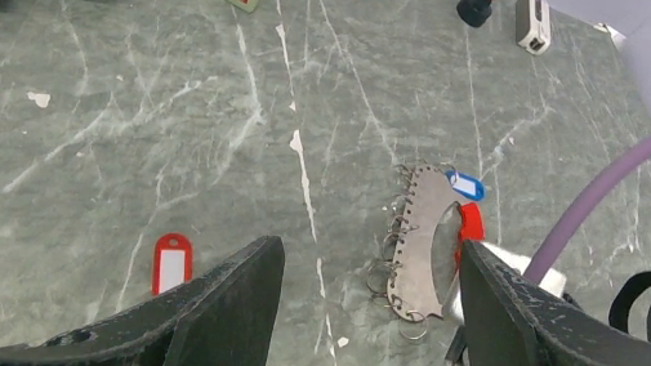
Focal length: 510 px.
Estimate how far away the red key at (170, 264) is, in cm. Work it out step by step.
Actual size ≈ 2.2 cm
Endpoints: (154, 264), (191, 264)
Size in the image = 191 − 154 = 37 px
Distance from the camera = focal length × actual size ÷ size in the image = 510 × 2.2 ÷ 37 = 30.3 cm
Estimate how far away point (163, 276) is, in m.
0.31
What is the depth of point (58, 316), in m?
0.28
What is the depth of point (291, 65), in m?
0.45
